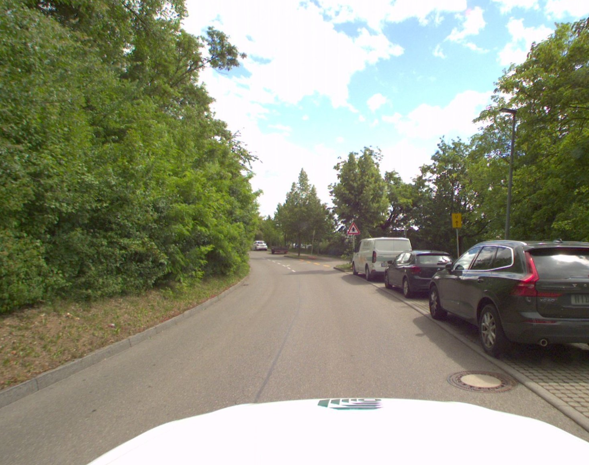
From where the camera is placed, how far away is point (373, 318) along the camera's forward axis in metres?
8.48

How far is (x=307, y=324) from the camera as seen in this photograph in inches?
319

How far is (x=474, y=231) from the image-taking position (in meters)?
45.2

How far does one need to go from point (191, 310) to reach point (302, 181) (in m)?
34.9

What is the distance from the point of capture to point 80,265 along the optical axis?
24.4 feet

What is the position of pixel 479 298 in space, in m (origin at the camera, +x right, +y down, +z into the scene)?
(2.82, 0.99, 5.56)

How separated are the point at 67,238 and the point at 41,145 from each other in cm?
151

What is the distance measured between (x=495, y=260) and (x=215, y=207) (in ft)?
26.9

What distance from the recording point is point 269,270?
2731 centimetres

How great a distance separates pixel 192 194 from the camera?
1198cm

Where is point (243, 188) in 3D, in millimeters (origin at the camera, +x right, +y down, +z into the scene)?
(-2341, -2079, 19765)

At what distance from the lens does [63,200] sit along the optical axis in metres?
7.06

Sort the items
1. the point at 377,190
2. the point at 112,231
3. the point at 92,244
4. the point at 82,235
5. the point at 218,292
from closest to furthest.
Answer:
1. the point at 82,235
2. the point at 92,244
3. the point at 112,231
4. the point at 218,292
5. the point at 377,190

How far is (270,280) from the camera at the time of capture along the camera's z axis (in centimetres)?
1964

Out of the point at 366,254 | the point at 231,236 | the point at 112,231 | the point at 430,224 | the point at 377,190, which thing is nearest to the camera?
the point at 112,231

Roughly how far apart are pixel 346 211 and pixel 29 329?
19922 mm

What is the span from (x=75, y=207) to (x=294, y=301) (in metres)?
6.43

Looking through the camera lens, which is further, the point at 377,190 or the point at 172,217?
the point at 377,190

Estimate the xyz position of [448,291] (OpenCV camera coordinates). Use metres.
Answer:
(2.91, 1.08, 6.93)

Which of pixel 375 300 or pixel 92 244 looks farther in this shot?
pixel 375 300

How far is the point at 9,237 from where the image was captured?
596cm

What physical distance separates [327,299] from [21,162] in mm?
8131

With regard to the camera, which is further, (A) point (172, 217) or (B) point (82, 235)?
(A) point (172, 217)
